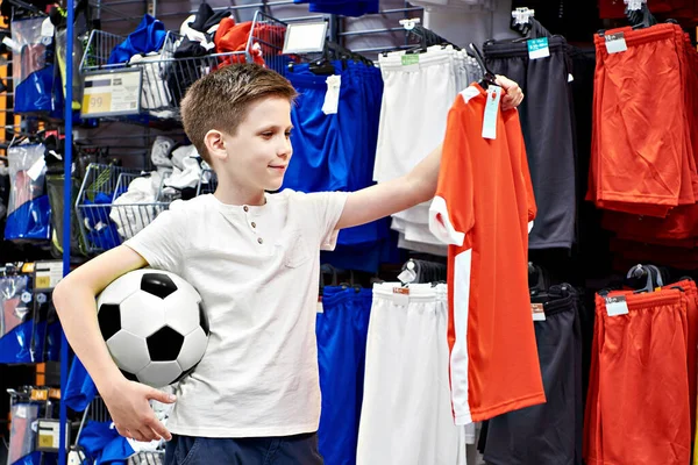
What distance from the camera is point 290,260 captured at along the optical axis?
6.53 feet

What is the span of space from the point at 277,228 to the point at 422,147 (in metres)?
1.44

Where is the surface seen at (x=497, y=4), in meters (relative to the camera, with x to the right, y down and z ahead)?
(0.60, -0.92, 3.50)

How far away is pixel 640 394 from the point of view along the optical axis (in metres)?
2.91

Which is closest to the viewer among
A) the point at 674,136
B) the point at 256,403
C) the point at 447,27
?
the point at 256,403

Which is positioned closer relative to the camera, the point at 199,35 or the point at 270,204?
the point at 270,204

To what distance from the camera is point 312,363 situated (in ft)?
6.51

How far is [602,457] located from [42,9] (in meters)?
3.60

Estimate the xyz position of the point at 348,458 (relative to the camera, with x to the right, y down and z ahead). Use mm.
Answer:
(-2, 896, 3436)

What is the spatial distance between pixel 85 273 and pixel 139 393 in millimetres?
313

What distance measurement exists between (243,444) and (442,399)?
1.41 m

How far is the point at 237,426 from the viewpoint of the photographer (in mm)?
1847

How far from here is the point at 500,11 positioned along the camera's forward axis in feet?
11.5

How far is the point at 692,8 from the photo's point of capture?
11.2ft

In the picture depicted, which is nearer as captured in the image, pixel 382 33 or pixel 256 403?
pixel 256 403

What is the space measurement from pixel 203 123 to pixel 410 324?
55.8 inches

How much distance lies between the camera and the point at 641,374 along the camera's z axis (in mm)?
2912

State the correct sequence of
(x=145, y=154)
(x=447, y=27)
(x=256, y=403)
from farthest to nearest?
(x=145, y=154)
(x=447, y=27)
(x=256, y=403)

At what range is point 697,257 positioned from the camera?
131 inches

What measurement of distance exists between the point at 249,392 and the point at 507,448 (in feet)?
4.66

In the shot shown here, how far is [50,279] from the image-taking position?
4.30 meters

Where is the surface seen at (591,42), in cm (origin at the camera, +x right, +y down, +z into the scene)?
(104, -82, 372)

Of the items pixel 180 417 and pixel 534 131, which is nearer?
pixel 180 417
